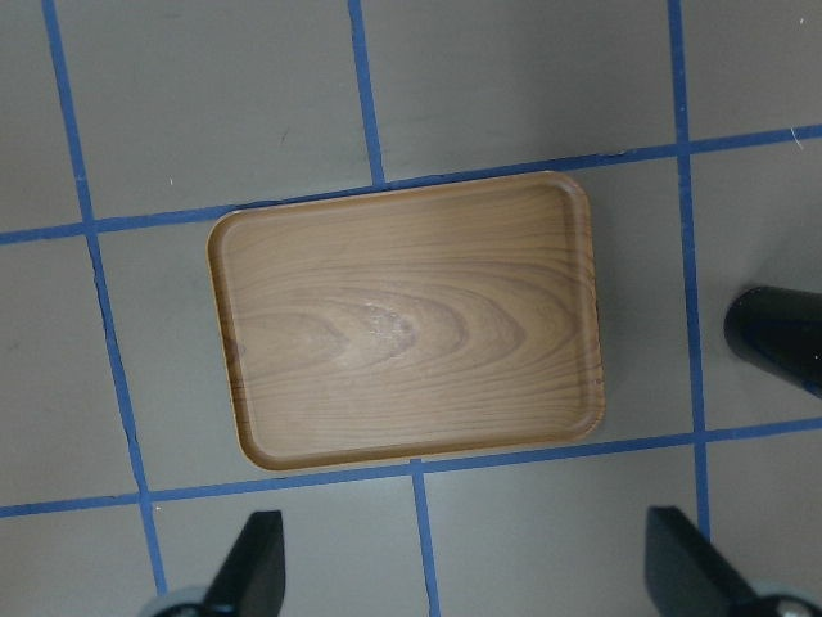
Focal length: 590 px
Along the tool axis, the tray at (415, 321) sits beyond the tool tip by 33.5 centimetres.
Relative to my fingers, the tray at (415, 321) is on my left.
